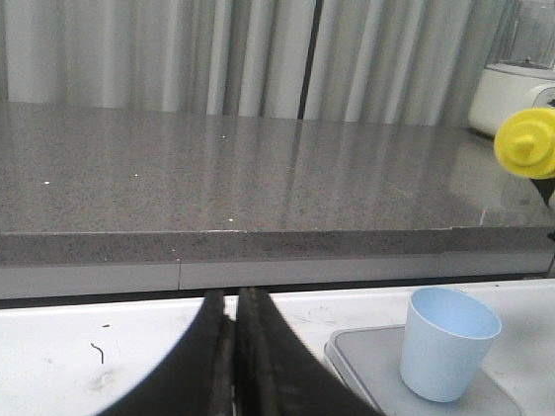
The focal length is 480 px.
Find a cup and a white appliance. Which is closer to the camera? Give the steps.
Cup: at (443, 361), depth ~ 41.4 cm
White appliance: at (516, 83), depth ~ 114.9 cm
Compare the depths: 41.4 < 114.9
Closer: cup
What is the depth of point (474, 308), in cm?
44.3
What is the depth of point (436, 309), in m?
0.451
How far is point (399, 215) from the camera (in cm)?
69.6
